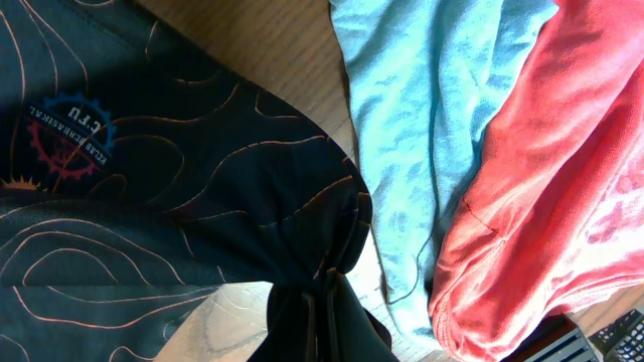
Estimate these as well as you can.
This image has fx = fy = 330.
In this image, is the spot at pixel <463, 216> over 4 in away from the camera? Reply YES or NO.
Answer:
YES
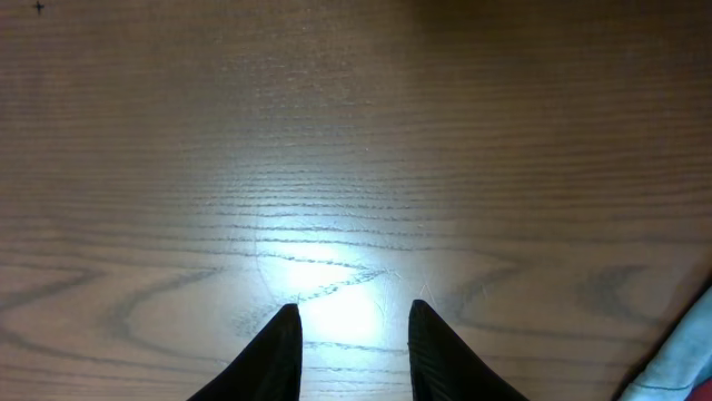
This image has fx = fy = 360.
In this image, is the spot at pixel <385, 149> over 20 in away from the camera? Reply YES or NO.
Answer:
NO
